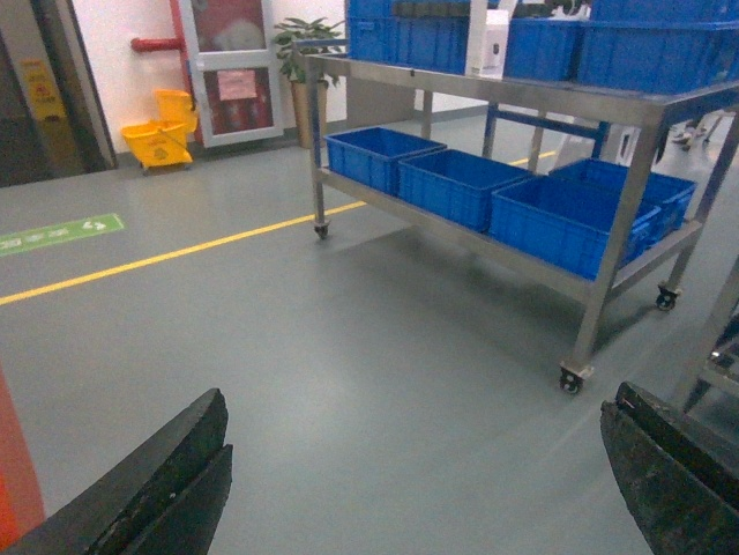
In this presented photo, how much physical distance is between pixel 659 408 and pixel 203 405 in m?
0.088

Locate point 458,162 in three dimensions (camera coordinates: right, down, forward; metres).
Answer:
(0.342, -0.554, 2.036)

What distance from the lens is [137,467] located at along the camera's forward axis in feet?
0.250

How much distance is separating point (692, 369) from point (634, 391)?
1424 millimetres

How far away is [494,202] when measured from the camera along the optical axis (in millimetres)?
1569

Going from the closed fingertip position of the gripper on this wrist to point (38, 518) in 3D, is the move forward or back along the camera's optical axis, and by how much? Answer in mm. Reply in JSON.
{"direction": "forward", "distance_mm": 544}

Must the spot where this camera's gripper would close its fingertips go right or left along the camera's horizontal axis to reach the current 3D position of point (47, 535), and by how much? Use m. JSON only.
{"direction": "left", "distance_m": 0.056}

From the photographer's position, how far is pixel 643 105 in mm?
1087

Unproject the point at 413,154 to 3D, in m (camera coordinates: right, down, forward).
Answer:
(0.141, -0.570, 1.969)

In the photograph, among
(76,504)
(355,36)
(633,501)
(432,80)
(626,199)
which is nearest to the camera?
(76,504)

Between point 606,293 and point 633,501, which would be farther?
point 606,293

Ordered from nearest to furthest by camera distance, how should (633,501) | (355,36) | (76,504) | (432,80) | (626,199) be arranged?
(76,504), (633,501), (626,199), (432,80), (355,36)

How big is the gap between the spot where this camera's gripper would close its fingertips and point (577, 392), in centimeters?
159.6

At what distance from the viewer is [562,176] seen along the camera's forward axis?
179.3 cm

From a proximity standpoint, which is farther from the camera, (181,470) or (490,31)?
(490,31)

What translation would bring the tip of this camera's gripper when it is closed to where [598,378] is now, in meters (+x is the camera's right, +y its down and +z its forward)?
(0.739, 0.284, 1.496)

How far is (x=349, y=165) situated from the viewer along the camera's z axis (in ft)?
6.975

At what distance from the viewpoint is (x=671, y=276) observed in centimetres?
190.4

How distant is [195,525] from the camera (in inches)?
3.42

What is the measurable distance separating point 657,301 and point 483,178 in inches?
35.78

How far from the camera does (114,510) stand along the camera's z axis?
69 millimetres

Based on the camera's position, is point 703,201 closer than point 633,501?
No

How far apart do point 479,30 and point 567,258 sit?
2.504 ft

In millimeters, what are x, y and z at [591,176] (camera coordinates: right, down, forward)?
(886, -476, 1954)

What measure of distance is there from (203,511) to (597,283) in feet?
4.582

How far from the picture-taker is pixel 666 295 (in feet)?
6.351

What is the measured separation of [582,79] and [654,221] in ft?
1.649
